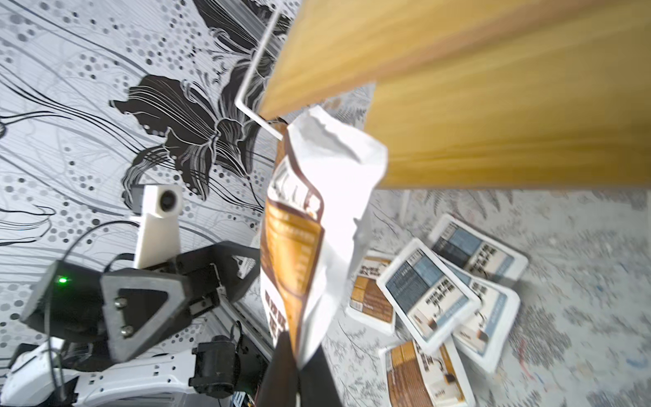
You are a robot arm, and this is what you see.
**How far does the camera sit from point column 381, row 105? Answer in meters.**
0.426

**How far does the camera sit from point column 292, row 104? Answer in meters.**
0.248

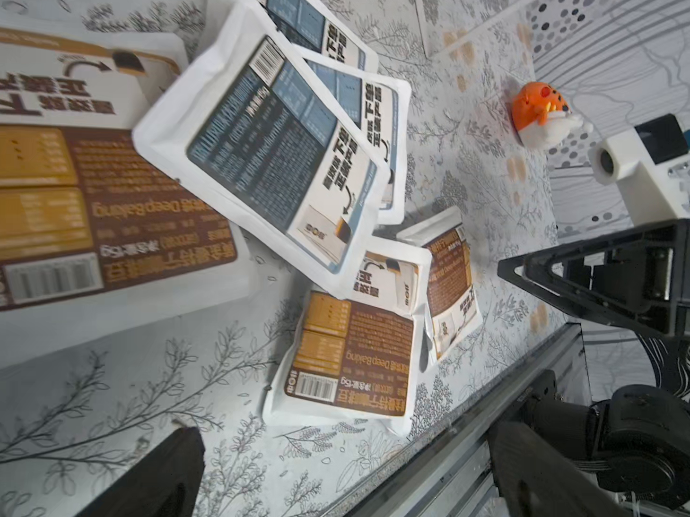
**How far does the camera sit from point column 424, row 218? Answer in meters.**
0.293

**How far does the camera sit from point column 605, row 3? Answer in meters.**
0.548

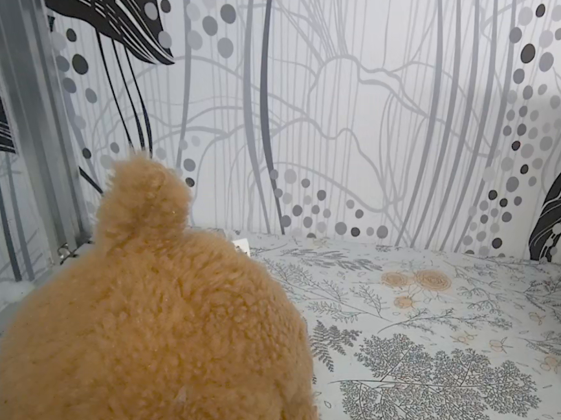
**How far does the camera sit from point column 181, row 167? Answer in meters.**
0.517

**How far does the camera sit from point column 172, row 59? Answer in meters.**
0.480

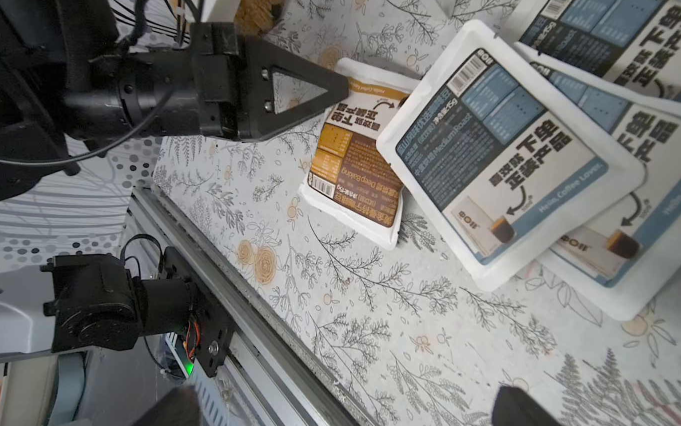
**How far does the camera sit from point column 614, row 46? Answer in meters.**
0.178

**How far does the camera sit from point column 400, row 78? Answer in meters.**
0.268

